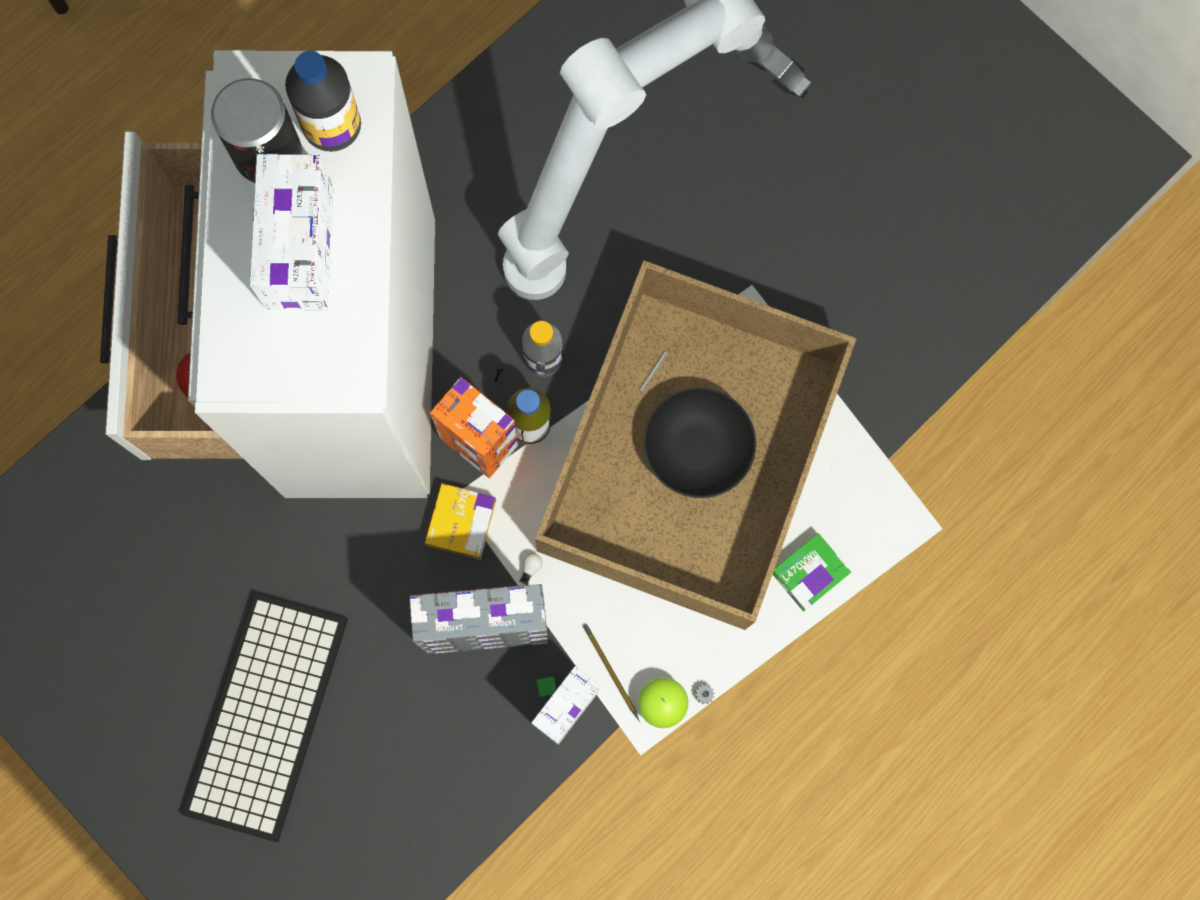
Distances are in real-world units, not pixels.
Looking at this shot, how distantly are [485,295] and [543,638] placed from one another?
50.1 centimetres

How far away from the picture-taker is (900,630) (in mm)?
2823

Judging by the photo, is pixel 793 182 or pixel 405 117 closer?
pixel 405 117

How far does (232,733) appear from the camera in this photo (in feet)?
6.557

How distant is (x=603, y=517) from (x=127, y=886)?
1248 millimetres

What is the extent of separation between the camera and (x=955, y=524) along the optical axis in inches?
112.81

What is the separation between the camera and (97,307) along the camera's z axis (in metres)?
2.917

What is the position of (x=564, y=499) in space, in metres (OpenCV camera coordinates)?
(-0.048, 0.068, 2.084)

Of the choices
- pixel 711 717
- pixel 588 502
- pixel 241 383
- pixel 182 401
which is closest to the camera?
pixel 241 383

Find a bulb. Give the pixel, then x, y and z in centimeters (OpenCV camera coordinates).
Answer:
(530, 567), at (-9.3, 15.7, 204.4)

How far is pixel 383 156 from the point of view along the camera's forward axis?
5.384 ft

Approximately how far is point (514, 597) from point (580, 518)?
10.17 inches

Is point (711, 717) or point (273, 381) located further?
point (711, 717)

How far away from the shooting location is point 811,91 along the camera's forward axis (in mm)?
2217

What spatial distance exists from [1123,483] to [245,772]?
1743 millimetres

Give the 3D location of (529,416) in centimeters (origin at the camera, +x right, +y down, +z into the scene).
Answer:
(-9.2, -4.4, 199.1)

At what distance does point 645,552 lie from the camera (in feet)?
6.798

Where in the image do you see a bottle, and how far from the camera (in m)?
(542, 349), 2.015 m

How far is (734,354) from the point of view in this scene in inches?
83.89
